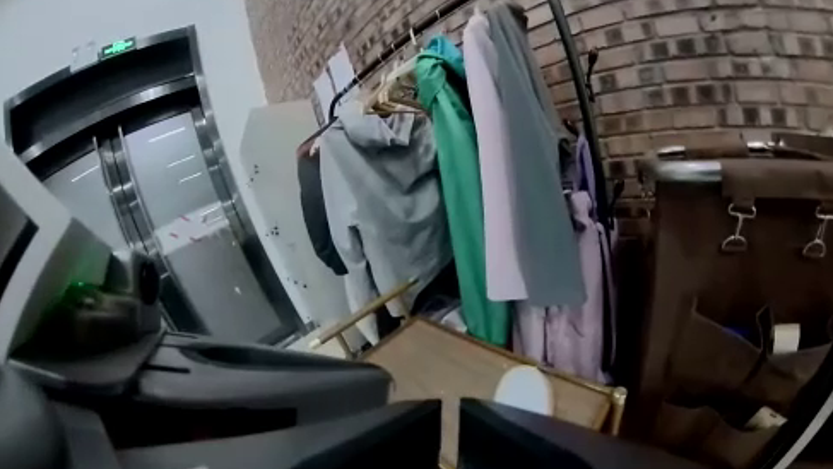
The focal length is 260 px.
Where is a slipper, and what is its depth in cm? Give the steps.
Pixel: (525, 391)
Opposite edges: (500, 381), (552, 394)
Apparent size = √((552 − 500)² + (394 − 381)²) = 54 px
Real size ≈ 10.4 cm
Depth = focal length × real size / apparent size = 260 × 10.4 / 54 = 50.1 cm
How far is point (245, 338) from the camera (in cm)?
223.9
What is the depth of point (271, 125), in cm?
130.1
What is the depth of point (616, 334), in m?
0.56
